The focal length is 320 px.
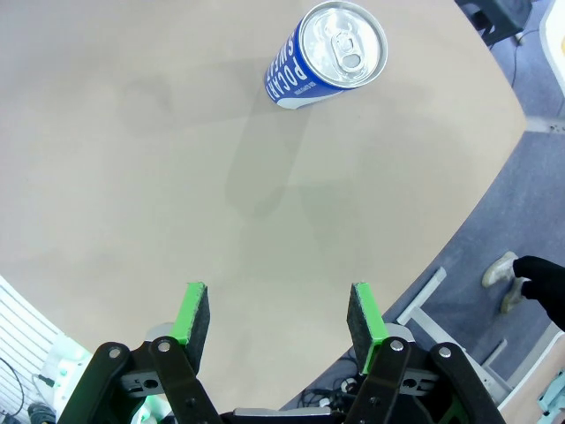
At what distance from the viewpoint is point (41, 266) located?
10.46 inches

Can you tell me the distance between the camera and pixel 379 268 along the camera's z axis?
13.45 inches

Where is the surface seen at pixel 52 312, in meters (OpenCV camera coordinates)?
(-0.259, 0.104, 0.279)

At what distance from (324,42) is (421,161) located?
0.214 metres

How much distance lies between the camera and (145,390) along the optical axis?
89 mm

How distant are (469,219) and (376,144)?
1345 mm

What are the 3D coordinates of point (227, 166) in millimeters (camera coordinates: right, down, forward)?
(-52, -48, 284)

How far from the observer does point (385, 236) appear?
333 mm

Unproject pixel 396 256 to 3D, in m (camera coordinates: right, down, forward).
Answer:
(0.126, 0.042, 0.343)

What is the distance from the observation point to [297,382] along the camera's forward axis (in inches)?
14.18

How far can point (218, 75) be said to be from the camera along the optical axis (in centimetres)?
26.2

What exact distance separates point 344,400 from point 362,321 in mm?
1625

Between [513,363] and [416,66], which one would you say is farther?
[513,363]

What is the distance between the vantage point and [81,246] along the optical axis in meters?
0.271

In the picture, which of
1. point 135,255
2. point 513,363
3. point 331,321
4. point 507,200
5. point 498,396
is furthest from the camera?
point 513,363

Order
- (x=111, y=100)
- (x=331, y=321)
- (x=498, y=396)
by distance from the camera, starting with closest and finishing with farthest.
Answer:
1. (x=111, y=100)
2. (x=331, y=321)
3. (x=498, y=396)

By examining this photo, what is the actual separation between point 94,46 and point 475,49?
1.378 feet

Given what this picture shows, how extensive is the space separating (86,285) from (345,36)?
0.318 metres

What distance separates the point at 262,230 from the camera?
1.000ft

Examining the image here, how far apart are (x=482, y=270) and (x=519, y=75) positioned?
43.46 inches

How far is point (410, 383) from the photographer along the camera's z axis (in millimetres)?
94

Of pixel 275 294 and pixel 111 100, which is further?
pixel 275 294
